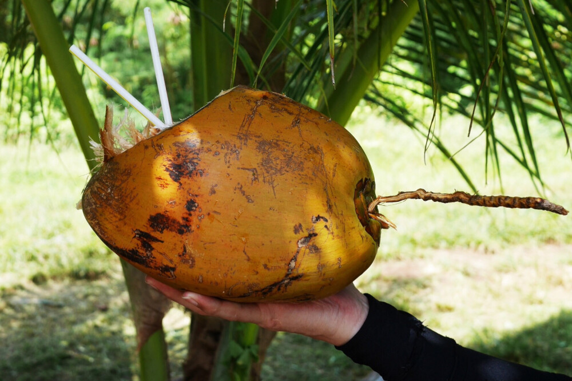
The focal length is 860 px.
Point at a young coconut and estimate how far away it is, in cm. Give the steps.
Pixel: (246, 199)
Edge pixels: (84, 193), (561, 213)
Size in the image = sqrt((561 - 84)^2 + (213 - 193)^2) = 477 px
Real size: about 36.7 cm
Distance from the camera = focal length * real size / size in the image = 860 * 36.7 / 477 = 66.2 cm
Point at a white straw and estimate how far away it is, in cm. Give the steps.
Pixel: (158, 67)
Edge pixels: (146, 8), (169, 124)
Size in the image = sqrt((169 - 146)^2 + (124 - 8)^2) = 118 px
Real size: about 9.7 cm
Distance from the camera = focal length * real size / size in the image = 860 * 9.7 / 118 = 70.7 cm
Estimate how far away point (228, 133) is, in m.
0.666
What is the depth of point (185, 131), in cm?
67.1
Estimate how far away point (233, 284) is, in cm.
65.7
